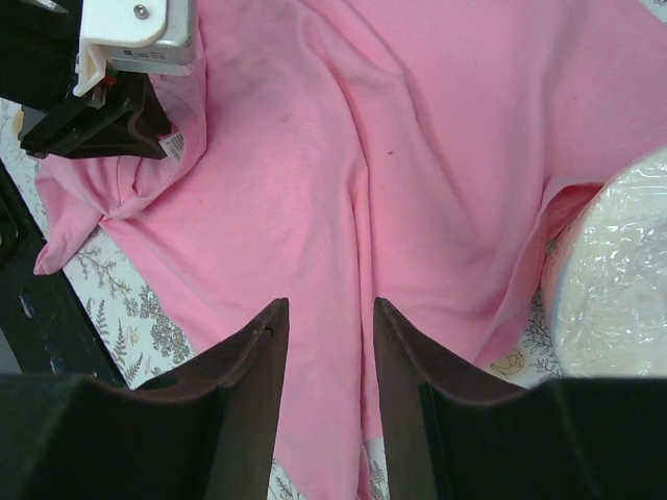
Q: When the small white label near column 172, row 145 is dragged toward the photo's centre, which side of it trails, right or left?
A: left
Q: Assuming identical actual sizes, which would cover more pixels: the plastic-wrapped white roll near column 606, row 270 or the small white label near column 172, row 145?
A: the plastic-wrapped white roll
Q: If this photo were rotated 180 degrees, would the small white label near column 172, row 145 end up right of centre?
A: yes
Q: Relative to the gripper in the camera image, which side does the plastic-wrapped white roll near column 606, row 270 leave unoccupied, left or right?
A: left
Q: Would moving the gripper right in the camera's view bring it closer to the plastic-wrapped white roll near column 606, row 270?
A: yes
